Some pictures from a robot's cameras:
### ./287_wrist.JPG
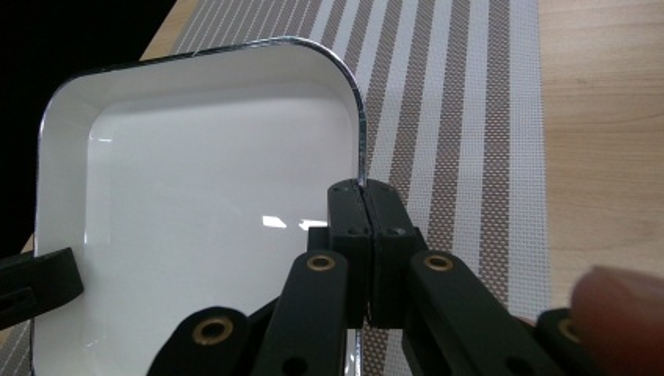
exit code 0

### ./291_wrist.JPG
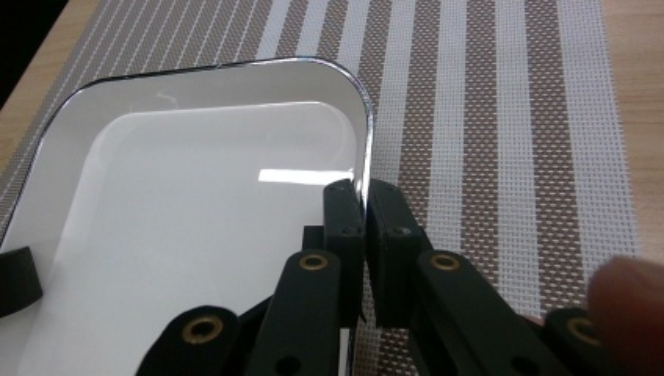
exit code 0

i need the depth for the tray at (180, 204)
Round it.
About 14 cm
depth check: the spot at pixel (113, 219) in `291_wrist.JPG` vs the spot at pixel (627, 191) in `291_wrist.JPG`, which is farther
The spot at pixel (113, 219) in `291_wrist.JPG`
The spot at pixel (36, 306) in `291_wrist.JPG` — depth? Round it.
About 14 cm
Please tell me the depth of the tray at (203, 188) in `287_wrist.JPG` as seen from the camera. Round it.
About 15 cm
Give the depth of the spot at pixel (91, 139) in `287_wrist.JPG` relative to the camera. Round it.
About 17 cm
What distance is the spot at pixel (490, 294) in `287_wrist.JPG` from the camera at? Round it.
About 6 cm
